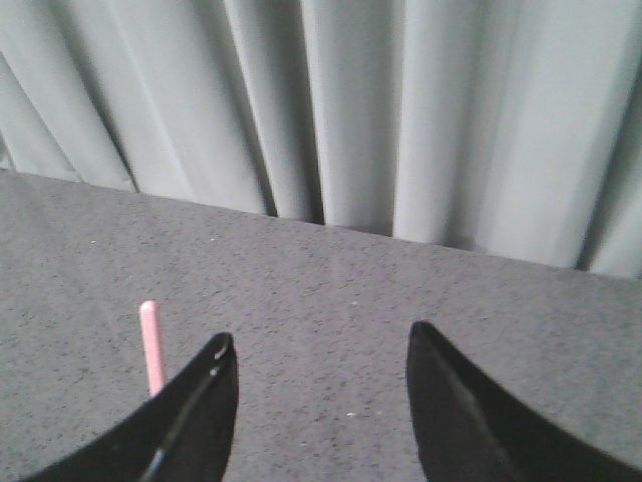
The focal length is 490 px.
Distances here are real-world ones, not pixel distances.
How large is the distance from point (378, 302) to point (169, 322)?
0.682ft

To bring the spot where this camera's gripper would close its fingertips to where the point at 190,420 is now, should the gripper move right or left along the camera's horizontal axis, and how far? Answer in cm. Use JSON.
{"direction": "left", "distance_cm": 2.3}

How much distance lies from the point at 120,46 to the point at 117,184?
8.41 inches

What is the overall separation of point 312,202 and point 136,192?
0.252 m

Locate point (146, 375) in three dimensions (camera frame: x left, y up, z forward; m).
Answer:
(0.153, -0.131, 0.447)

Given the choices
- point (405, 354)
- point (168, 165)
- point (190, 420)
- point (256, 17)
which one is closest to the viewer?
point (190, 420)

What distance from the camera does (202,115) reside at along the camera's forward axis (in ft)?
1.753

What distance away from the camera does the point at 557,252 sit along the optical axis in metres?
0.483

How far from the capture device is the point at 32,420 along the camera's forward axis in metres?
0.425

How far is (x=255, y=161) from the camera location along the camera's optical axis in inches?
22.91

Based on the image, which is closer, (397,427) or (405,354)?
(405,354)

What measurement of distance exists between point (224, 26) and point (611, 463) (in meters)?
0.497

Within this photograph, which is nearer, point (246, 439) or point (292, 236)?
point (246, 439)

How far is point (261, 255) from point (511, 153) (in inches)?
10.90

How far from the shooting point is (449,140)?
1.543 feet

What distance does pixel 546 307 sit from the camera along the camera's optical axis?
454 mm

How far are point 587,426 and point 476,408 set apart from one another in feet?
1.178

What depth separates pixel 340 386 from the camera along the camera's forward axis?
416 millimetres

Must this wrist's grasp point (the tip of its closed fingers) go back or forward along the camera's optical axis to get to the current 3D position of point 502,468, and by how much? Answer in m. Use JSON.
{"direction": "back", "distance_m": 0.054}

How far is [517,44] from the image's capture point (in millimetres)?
404

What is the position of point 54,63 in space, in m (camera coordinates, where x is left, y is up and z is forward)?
(0.297, 0.187, 0.563)

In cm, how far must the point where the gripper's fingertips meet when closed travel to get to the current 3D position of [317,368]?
32.8

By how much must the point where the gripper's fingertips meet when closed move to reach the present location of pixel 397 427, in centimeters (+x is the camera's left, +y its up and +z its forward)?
(-5.9, -12.1, 26.8)

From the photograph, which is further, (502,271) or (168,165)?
(168,165)

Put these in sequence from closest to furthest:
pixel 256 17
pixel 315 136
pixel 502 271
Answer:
pixel 256 17
pixel 502 271
pixel 315 136

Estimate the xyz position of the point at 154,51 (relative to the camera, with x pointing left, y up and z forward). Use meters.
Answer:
(0.163, 0.178, 0.498)

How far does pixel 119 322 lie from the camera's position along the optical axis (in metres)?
0.499
